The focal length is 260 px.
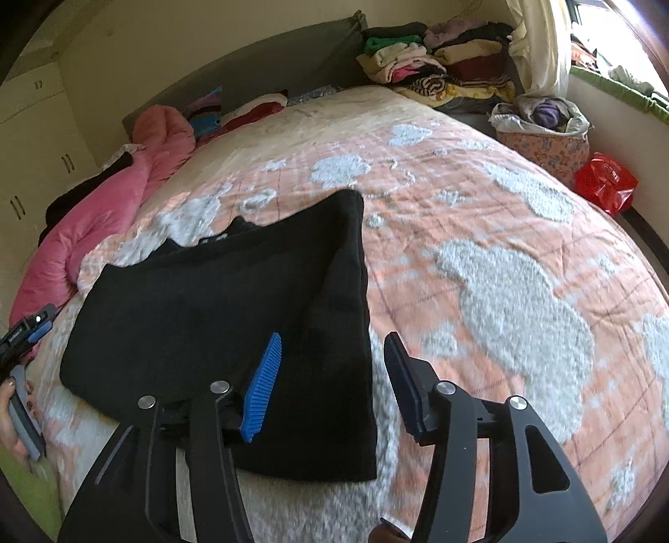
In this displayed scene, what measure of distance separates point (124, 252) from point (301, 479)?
577 millimetres

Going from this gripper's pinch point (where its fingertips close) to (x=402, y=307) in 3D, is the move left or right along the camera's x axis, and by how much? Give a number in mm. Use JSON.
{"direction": "right", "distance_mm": 47}

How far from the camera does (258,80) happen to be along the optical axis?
1.370m

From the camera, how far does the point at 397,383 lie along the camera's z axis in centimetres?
9.1

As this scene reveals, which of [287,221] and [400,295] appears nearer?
[400,295]

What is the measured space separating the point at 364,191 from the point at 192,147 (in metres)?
1.410

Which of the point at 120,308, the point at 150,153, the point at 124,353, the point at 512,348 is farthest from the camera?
the point at 150,153

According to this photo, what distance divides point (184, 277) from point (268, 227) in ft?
0.348

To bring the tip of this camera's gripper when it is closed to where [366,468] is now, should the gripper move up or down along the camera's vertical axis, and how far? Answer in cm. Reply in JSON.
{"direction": "down", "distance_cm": 5.5}

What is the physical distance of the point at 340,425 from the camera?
0.358 feet

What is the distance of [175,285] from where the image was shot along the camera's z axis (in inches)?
9.08

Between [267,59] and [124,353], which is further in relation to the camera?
[267,59]

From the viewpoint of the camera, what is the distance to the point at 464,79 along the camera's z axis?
3.182 feet

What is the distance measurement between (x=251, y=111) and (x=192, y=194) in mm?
1169

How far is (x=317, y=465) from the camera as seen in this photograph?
10.1 cm

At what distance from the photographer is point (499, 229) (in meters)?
0.197

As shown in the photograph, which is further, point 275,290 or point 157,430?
point 275,290

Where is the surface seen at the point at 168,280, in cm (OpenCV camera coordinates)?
(-18.3, 0.6, 24.6)

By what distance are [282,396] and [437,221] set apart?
20.1 centimetres

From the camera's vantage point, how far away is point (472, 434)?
0.052 m

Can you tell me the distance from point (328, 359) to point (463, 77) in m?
1.586

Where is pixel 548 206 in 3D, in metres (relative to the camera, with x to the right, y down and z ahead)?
(0.237, -0.075, 0.200)

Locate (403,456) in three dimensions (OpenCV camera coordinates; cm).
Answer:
(3.6, 9.1, 10.1)

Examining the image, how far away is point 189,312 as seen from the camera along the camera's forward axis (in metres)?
0.192

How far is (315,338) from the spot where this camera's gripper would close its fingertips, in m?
0.013

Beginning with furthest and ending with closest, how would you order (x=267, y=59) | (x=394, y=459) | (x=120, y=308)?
(x=267, y=59) → (x=120, y=308) → (x=394, y=459)

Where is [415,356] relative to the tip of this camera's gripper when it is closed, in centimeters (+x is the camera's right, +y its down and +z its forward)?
(4.7, 1.1, 0.9)
